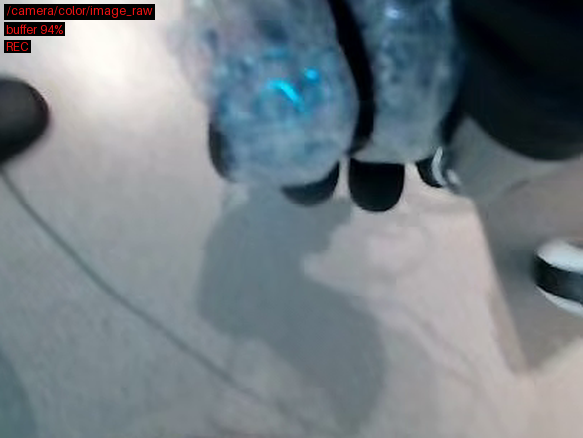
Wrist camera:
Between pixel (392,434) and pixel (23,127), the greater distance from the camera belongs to pixel (392,434).
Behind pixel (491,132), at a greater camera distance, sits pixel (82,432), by 335 millimeters.
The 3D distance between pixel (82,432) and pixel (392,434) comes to 291 millimeters.
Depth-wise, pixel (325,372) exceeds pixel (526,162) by 364 millimeters.
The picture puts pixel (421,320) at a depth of 471 millimeters.
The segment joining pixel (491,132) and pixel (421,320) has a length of 416 millimeters.
